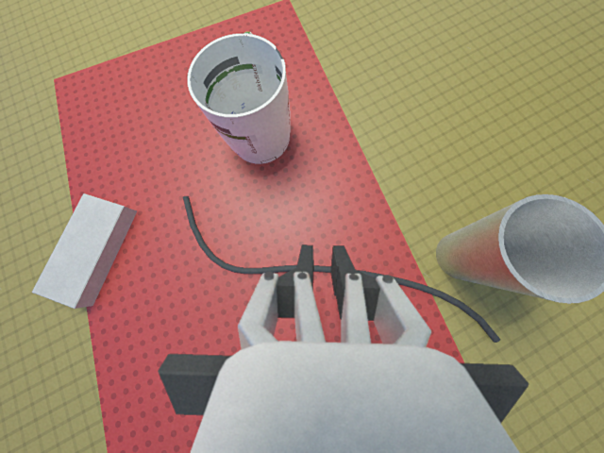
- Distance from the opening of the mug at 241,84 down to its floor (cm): 8.1 centimeters
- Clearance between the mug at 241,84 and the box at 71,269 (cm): 13.1 centimeters
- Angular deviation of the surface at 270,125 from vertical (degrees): 1°
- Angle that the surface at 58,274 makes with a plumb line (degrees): 90°
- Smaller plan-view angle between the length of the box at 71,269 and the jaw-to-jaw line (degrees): 74°
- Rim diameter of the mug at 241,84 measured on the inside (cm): 7.8 centimeters
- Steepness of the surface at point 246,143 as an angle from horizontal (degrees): 87°
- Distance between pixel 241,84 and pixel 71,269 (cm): 26.2 centimeters
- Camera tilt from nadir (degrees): 12°
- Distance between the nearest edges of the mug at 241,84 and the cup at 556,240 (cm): 18.5 centimeters
